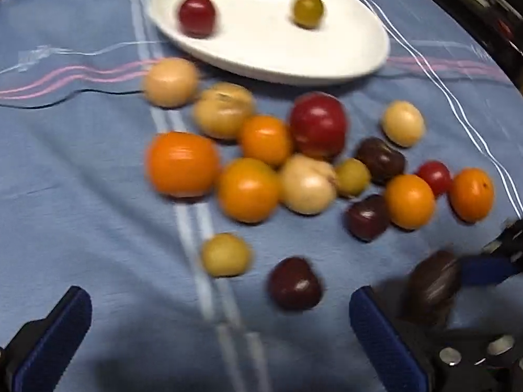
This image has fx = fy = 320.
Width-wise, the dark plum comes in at three centimetres.
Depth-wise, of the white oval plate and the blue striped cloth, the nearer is the blue striped cloth.
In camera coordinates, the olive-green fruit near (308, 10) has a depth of twenty-nine centimetres.
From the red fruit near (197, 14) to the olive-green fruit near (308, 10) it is twelve centimetres.
